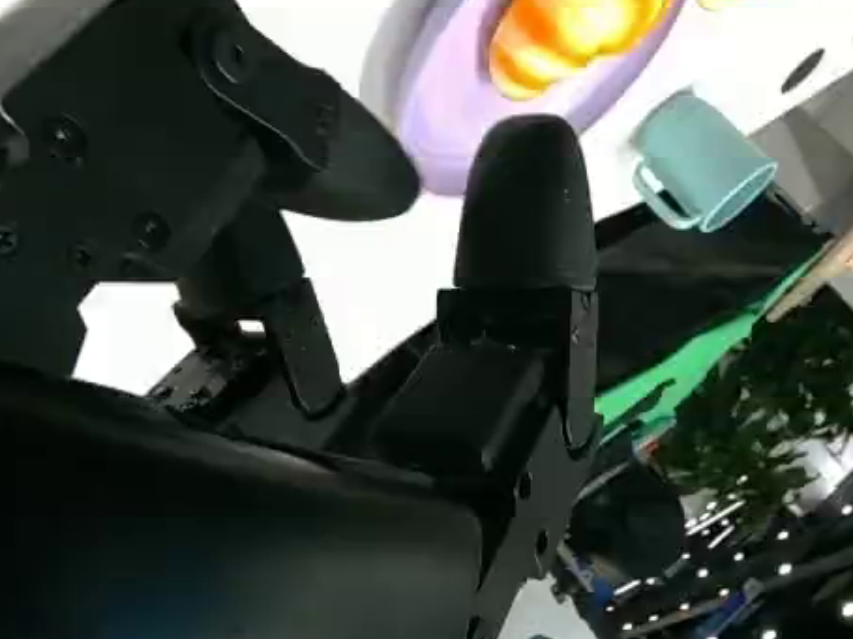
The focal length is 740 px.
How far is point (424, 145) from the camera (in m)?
0.390
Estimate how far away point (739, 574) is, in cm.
584.5
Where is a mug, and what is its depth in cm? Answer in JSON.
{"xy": [694, 154], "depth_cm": 56.9}
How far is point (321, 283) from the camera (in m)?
0.465
